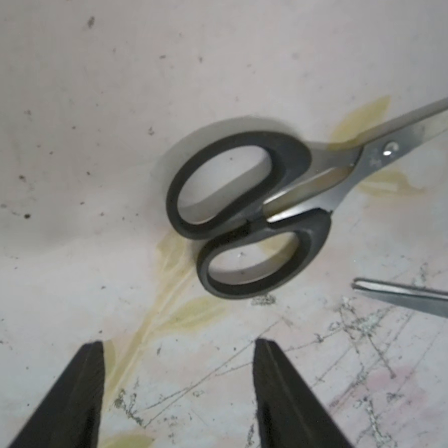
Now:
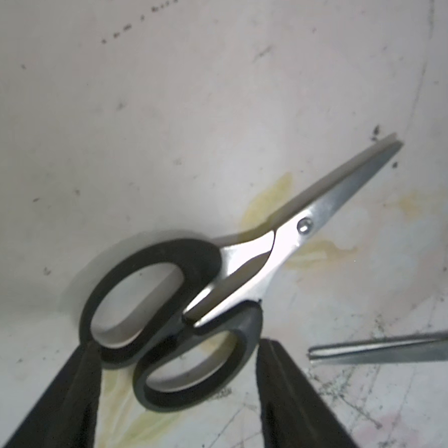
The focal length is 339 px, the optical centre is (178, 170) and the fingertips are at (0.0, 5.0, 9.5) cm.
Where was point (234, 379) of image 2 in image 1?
[284, 285]
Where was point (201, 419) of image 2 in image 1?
[241, 321]
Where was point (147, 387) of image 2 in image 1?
[207, 270]
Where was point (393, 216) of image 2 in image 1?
out of view
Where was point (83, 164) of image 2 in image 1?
[214, 34]
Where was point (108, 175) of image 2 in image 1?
[232, 51]
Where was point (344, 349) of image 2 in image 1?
[386, 287]
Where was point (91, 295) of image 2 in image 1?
[185, 165]
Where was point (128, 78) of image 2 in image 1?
out of view
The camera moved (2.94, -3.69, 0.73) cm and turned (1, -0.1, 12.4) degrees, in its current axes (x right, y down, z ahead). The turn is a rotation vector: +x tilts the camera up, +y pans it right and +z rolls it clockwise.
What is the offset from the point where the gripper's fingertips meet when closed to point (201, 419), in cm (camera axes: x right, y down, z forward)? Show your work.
In image 1: (241, 321)
Lens distortion: small
With the camera's turn undone = (241, 321) rotated by (-1, 0.1, -12.4) degrees = (274, 311)
Disparity in y = 311 − 419 = -108 px
Pixels from centre = 311 − 170 = 141 px
Depth = (focal length × move down − pixels from centre × move ahead) ÷ disparity = (339 × (-3.69) − 141 × 0.73) ÷ (-108) = (-1250.91 − 102.93) ÷ (-108) = -1353.84 ÷ (-108) = 12.5 cm
Right of the camera ≈ 0.9 cm
Down from the camera ≈ 8.6 cm
From the fingertips = (right, down, depth) − fingertips = (0.9, 8.6, 12.5) − (0.0, 5.0, 9.5) = (0.9, 3.6, 3.0) cm
Would closing now pinch that exact spot? no
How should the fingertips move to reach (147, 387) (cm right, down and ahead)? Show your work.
In image 1: (207, 270)
Lens distortion: small
With the camera's turn undone = (207, 270) rotated by (-1, 0.1, -12.4) degrees = (229, 268)
Disparity in y = 268 − 387 = -119 px
Pixels from centre = 268 − 170 = 98 px
Depth = (focal length × move down − pixels from centre × move ahead) ÷ disparity = (339 × (-3.69) − 98 × 0.73) ÷ (-119) = (-1250.91 − 71.54) ÷ (-119) = -1322.45 ÷ (-119) = 11.1 cm
Right of the camera ≈ -1.0 cm
Down from the camera ≈ 6.6 cm
From the fingertips = (right, down, depth) − fingertips = (-1.0, 6.6, 11.1) − (0.0, 5.0, 9.5) = (-1.0, 1.6, 1.6) cm
Would closing now pinch that exact spot? no
